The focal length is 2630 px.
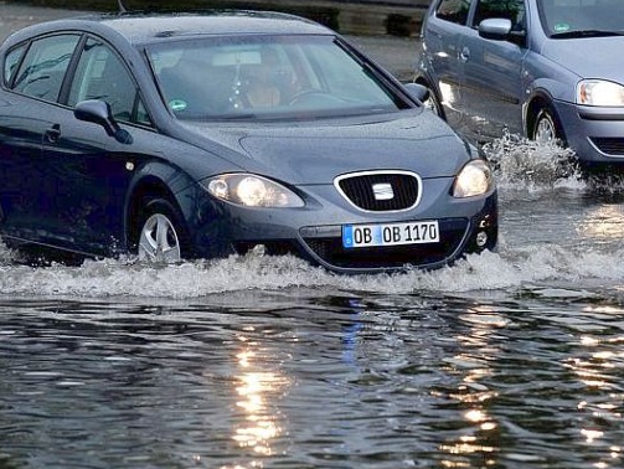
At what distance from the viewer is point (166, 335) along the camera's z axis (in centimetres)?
1100

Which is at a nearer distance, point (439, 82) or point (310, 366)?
point (310, 366)

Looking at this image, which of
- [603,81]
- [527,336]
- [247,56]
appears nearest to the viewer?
[527,336]

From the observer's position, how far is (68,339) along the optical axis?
1098 cm

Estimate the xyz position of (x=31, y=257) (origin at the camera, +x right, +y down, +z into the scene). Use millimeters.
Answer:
(-1478, 121, 13861)

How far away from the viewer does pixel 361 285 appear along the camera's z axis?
12.1m

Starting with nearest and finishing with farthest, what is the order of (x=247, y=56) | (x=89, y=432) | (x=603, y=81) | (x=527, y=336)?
(x=89, y=432) < (x=527, y=336) < (x=247, y=56) < (x=603, y=81)

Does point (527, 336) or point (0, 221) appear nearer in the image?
point (527, 336)

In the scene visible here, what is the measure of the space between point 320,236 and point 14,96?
2722mm

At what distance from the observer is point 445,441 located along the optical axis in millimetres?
8727

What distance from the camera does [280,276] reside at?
12099 mm

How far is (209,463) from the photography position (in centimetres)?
833

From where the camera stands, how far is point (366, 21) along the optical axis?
29733mm

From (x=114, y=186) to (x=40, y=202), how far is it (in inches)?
34.3

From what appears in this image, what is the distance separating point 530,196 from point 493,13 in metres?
2.53

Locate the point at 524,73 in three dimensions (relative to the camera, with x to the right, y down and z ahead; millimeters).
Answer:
(1400, -1060, 17414)

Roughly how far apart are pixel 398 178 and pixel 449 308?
2.73 ft

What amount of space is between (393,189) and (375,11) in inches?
759

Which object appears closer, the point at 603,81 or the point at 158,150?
the point at 158,150

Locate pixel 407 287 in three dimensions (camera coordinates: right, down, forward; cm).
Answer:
(44, 24, 1210)

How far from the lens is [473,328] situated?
1113 centimetres

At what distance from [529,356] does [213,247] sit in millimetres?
2161

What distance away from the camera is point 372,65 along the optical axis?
13.7m
